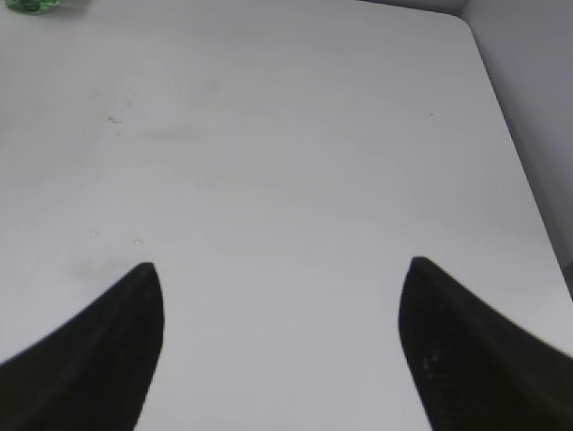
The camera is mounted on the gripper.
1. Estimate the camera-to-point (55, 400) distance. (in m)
0.07
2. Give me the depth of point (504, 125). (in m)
0.49
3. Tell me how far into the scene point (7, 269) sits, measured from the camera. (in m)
0.33
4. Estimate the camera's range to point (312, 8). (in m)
0.59
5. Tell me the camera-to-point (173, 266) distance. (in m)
0.34
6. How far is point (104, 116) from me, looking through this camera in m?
0.43
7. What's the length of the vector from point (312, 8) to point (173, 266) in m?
0.41
